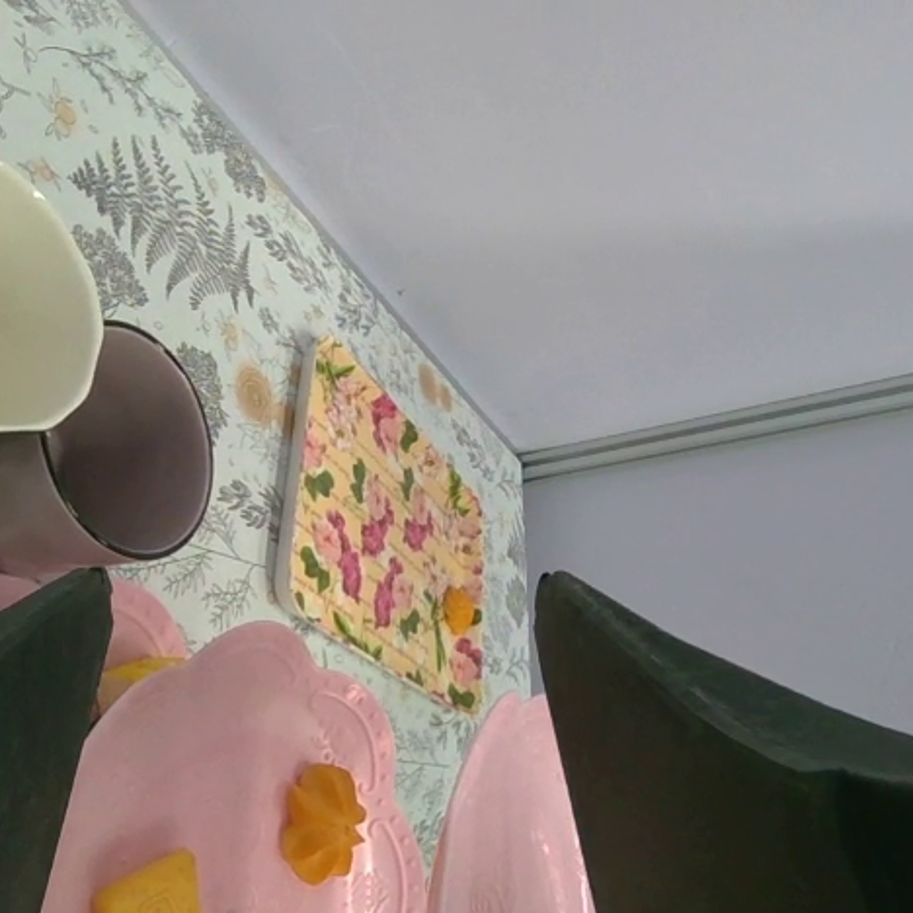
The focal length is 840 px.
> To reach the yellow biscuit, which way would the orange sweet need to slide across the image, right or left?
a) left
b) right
a
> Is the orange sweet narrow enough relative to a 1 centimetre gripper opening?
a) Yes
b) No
b
